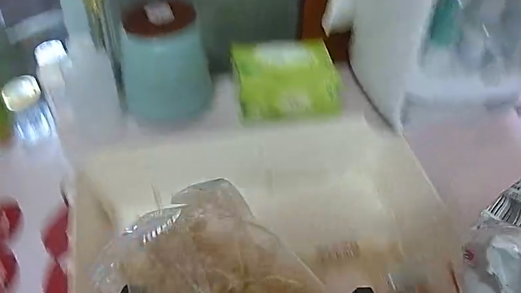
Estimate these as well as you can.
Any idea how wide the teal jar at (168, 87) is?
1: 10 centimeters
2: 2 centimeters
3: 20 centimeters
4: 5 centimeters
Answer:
1
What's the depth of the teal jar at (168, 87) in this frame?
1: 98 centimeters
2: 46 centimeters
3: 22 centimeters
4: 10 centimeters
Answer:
2
